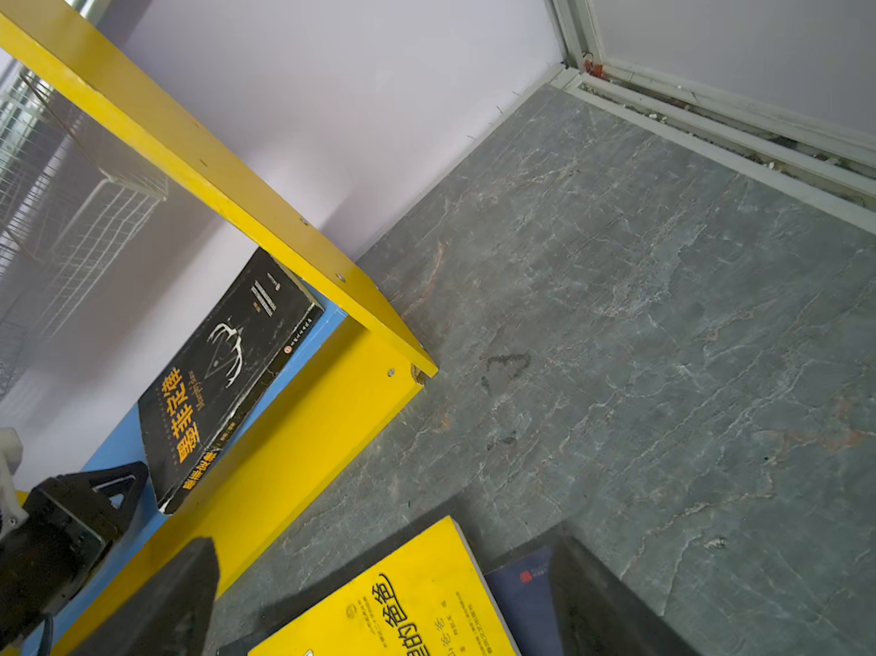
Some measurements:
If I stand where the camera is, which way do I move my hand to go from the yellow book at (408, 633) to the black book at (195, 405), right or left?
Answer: left
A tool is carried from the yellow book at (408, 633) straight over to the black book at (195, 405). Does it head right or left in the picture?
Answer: left
